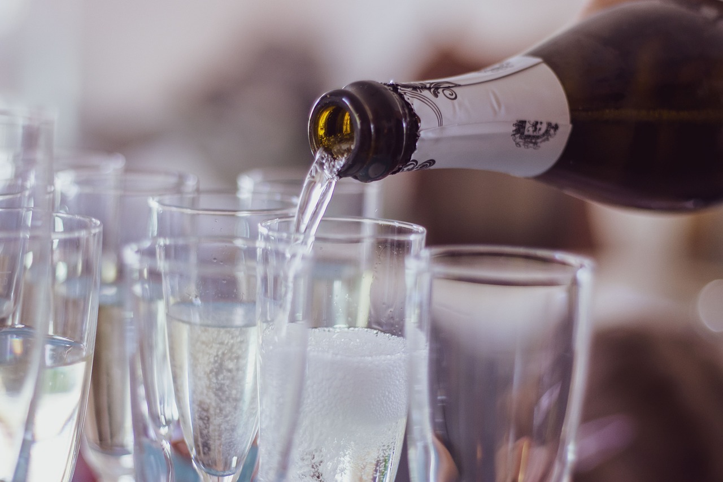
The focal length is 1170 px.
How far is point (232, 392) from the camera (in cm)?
35.7
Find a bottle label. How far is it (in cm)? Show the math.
Pixel: (492, 119)
Opposite edges: (419, 124), (568, 112)
Span in pixels = √((568 - 419)² + (124 - 112)²) = 149 px
Real span ≈ 5.1 cm
Depth = focal length · real span / span in pixels = 1170 · 5.1 / 149 = 40.0 cm
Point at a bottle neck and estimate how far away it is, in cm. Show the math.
Pixel: (365, 129)
Opposite edges: (312, 110), (414, 146)
Span in pixels = √((414 - 312)² + (146 - 110)²) = 108 px
Real span ≈ 3.4 cm
Depth = focal length · real span / span in pixels = 1170 · 3.4 / 108 = 36.8 cm
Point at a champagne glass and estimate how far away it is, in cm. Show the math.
Pixel: (495, 363)
Opposite edges: (487, 481), (506, 248)
Span in pixels = √((506 - 487)² + (481 - 248)²) = 234 px
Real span ≈ 6.6 cm
Depth = focal length · real span / span in pixels = 1170 · 6.6 / 234 = 33.0 cm
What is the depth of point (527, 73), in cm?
42.0
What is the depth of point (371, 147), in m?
0.358
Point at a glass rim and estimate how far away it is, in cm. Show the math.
Pixel: (141, 246)
Opposite edges: (121, 253), (300, 246)
Span in pixels = √((300 - 121)² + (253 - 246)²) = 179 px
Real span ≈ 6.0 cm
Depth = focal length · real span / span in pixels = 1170 · 6.0 / 179 = 39.2 cm
